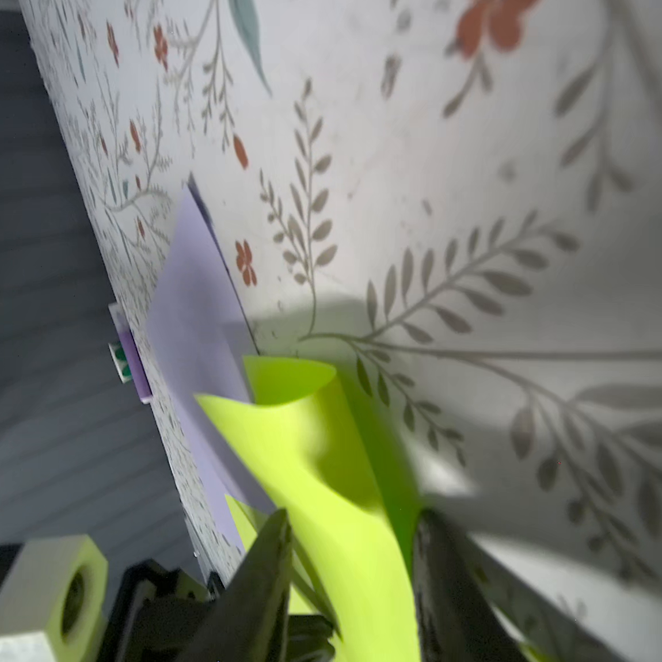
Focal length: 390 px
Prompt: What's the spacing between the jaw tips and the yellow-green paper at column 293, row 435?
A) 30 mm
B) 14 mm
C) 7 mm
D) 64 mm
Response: A

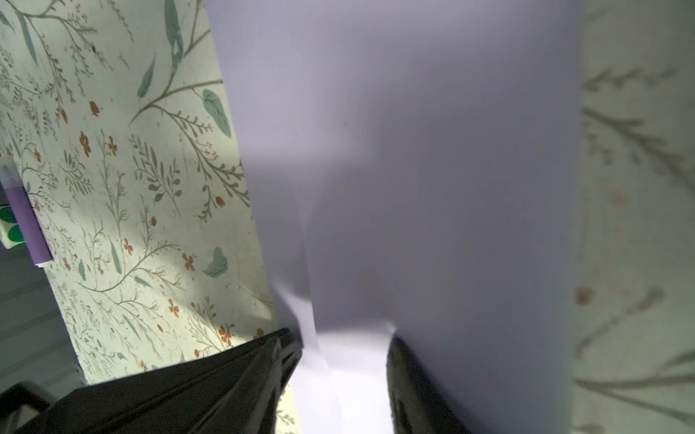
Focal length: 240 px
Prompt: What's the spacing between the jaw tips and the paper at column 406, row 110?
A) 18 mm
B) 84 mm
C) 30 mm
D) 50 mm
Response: B

